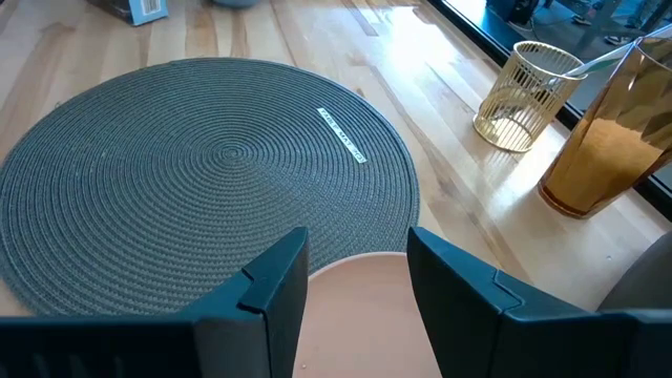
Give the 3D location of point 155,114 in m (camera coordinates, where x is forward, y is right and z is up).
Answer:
(0.352, -0.187, 0.077)

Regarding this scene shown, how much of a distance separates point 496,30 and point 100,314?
2.390ft

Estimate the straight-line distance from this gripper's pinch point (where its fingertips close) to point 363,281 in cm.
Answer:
14.8

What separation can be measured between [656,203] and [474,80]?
0.881 feet

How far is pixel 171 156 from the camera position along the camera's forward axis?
31.8cm

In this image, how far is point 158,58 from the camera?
1.383ft

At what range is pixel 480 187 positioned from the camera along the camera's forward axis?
35.4cm

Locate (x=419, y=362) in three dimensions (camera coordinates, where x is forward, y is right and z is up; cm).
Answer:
(23.0, 5.7, -11.8)

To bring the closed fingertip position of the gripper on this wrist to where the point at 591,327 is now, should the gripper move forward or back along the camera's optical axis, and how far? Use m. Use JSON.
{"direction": "back", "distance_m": 0.066}

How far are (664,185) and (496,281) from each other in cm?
46.8

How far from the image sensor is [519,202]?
1.142 feet

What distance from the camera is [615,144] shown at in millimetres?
287

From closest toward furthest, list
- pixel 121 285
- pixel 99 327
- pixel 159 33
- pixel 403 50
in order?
pixel 99 327 < pixel 121 285 < pixel 159 33 < pixel 403 50

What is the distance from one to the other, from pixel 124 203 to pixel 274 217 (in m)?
0.123

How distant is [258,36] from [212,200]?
12.27 inches

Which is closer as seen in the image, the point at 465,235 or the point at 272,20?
the point at 465,235

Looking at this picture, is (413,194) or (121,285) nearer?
(121,285)

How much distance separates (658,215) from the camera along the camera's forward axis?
36.4 cm

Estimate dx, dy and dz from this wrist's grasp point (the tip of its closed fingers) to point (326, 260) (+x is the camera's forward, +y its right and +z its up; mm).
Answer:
(160, -18, -38)

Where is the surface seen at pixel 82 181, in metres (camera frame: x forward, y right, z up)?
(0.285, -0.214, 0.007)

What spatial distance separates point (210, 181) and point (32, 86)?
0.234 meters

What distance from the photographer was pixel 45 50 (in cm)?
39.8

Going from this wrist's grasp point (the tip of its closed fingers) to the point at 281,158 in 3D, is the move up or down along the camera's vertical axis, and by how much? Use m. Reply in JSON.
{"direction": "up", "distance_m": 0.049}

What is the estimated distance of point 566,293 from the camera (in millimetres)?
282

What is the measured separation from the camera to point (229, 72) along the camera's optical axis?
0.424 meters

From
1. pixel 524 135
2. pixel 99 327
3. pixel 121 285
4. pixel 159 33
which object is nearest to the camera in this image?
pixel 99 327
